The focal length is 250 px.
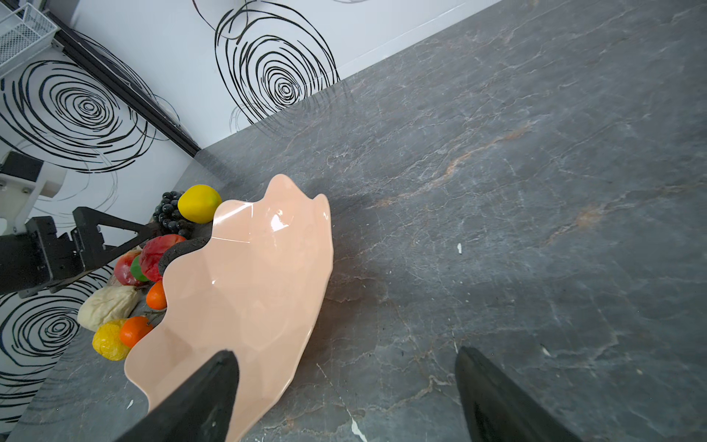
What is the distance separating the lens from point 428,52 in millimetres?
399

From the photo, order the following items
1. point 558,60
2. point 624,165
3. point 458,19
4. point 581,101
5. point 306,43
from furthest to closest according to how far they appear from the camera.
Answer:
point 306,43 → point 458,19 → point 558,60 → point 581,101 → point 624,165

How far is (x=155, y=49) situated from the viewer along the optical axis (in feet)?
2.028

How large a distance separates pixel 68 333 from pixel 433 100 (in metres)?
0.882

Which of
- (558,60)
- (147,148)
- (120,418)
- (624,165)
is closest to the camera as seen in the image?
(624,165)

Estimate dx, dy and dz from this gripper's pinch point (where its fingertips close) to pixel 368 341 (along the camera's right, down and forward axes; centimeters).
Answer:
(2.0, 4.5, 11.1)

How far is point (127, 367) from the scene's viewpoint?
0.224 m

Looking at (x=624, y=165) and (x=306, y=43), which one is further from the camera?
(x=306, y=43)

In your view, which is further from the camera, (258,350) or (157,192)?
(157,192)

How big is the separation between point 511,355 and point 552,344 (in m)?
0.024

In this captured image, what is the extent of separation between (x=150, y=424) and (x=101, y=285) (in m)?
0.807

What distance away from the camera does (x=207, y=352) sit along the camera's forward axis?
0.257 meters

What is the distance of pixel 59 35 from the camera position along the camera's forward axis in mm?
596

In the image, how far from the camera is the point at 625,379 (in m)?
0.128

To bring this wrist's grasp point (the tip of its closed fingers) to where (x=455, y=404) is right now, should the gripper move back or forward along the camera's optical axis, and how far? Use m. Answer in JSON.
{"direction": "forward", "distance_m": 0.063}

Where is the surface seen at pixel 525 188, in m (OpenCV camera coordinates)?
(0.151, -0.024, 0.206)

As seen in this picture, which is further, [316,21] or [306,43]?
[306,43]

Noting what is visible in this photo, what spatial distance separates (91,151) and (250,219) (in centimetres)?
65.6

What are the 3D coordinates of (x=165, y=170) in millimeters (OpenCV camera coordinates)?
(-560, -143, 774)

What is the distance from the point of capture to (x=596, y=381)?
0.133 metres

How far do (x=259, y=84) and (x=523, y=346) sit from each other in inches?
27.40

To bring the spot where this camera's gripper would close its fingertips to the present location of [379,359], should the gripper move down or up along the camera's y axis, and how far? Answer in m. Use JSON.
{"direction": "down", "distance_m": 0.053}

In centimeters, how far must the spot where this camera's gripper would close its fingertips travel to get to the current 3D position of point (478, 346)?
12.0

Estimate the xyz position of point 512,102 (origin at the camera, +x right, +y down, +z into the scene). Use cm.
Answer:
(17.5, -11.4, 25.9)

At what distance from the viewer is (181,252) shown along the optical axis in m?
0.360

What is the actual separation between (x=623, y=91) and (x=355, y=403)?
32.1cm

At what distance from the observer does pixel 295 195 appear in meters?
0.265
